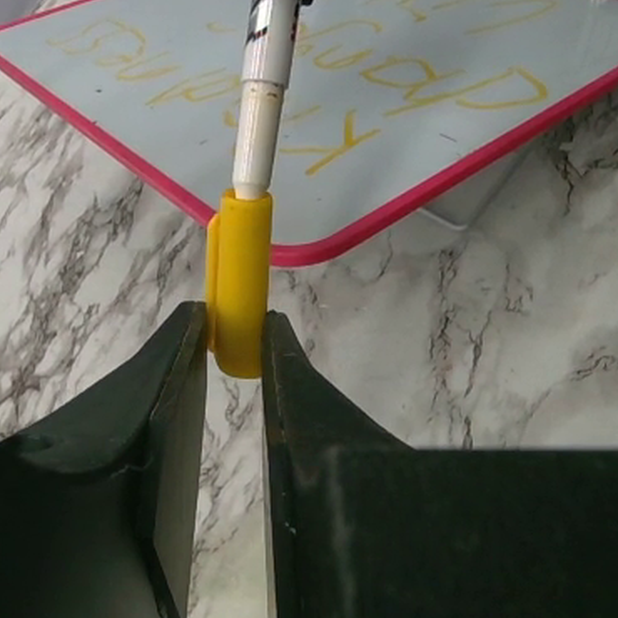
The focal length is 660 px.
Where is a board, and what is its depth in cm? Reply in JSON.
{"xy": [431, 64], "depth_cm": 31.8}
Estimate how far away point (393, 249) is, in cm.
39.2
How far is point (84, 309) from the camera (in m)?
0.49
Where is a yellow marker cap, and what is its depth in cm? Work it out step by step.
Location: (239, 231)
Edges: (205, 283), (268, 286)
Size in pixels = √((268 - 205)² + (286 - 283)²) = 63 px
Real size ≈ 1.4 cm
Distance = focal length · real size / size in pixels = 660 · 1.4 / 63 = 14.7 cm
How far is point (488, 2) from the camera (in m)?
0.37
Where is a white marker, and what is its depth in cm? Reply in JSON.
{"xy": [276, 0], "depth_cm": 13.0}
